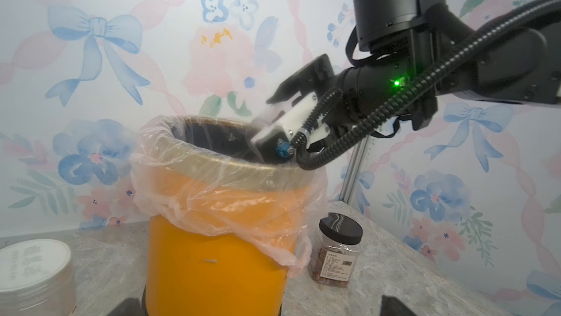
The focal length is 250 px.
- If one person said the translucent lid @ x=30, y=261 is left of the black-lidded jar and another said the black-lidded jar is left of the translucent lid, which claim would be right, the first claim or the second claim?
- The first claim
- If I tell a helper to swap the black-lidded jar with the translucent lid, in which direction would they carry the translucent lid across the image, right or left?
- Right
